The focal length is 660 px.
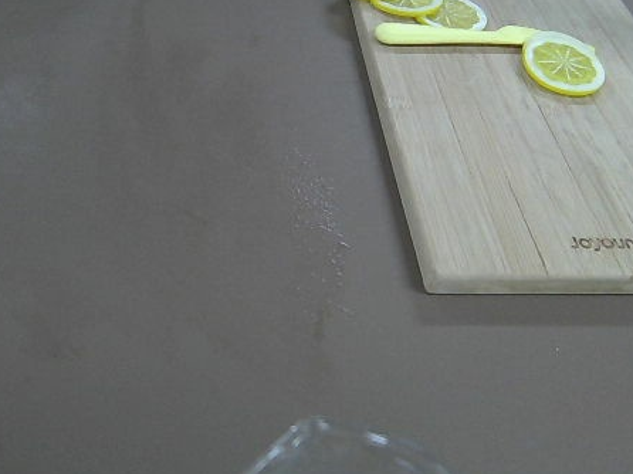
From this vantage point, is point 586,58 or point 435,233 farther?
point 586,58

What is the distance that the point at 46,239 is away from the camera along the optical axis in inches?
13.65

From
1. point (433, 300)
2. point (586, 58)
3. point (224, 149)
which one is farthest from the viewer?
point (586, 58)

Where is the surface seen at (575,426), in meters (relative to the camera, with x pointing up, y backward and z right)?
(-0.090, -0.324, 0.123)

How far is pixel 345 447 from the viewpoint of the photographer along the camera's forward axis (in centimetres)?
29.8

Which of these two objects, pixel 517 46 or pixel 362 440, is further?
pixel 517 46

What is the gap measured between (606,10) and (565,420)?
0.39m

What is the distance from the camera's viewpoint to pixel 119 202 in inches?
14.62

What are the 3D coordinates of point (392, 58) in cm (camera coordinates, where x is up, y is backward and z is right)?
(12.8, -47.4, 5.4)

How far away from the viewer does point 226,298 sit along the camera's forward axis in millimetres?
340

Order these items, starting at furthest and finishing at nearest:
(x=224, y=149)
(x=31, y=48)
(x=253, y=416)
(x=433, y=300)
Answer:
(x=31, y=48) → (x=224, y=149) → (x=433, y=300) → (x=253, y=416)

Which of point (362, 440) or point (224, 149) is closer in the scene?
point (362, 440)

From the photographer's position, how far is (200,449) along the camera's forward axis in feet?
0.94

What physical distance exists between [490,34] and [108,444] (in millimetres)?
393

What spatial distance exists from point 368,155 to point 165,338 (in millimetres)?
185

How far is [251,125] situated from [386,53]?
0.393ft

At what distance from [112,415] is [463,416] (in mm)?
163

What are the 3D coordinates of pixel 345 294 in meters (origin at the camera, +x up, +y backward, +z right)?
(-0.031, -0.353, 0.015)

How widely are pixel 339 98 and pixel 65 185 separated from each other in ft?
0.65

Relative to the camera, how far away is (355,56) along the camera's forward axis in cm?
50.1

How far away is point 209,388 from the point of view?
0.31 metres

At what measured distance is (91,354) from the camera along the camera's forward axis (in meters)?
0.31

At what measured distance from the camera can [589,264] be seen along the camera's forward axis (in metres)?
0.37
